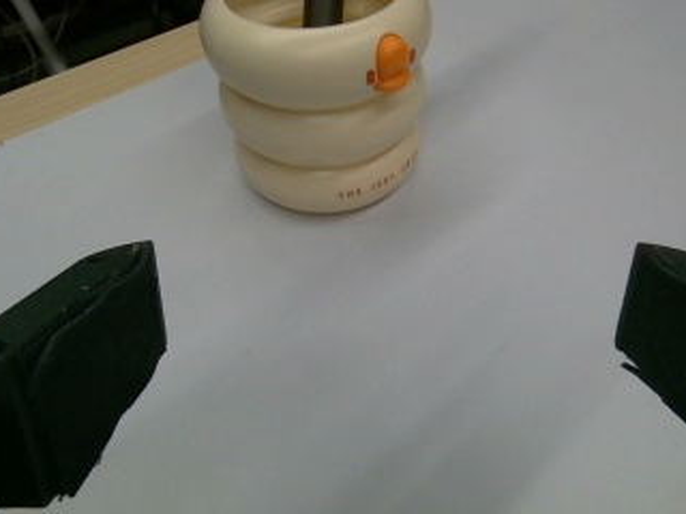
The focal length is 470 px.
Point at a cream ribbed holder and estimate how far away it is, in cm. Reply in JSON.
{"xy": [322, 86], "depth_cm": 18.4}
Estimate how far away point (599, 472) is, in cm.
17.0
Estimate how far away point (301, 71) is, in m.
0.180
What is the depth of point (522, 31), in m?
0.353
